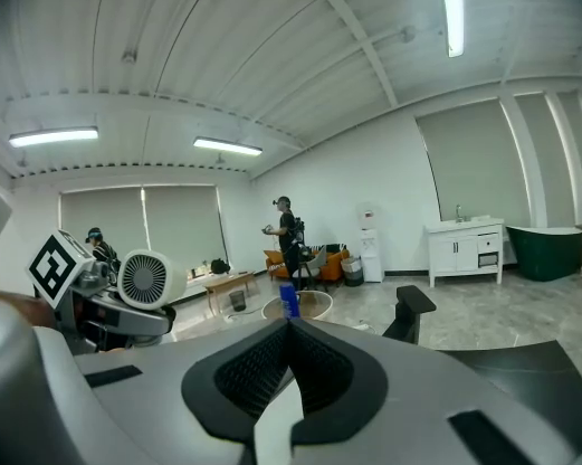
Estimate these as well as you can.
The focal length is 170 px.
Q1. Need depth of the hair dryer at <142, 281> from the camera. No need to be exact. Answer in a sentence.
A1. Relative to the camera, the hair dryer at <142, 281> sits at a depth of 15 cm.

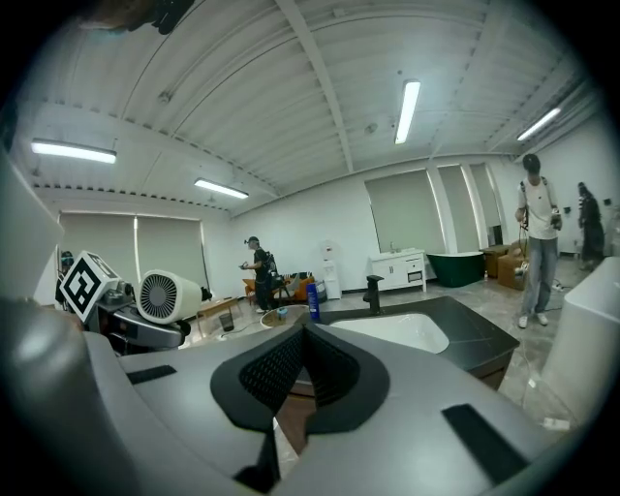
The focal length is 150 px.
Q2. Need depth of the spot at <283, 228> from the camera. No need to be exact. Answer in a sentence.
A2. Relative to the camera, the spot at <283, 228> sits at a depth of 365 cm.

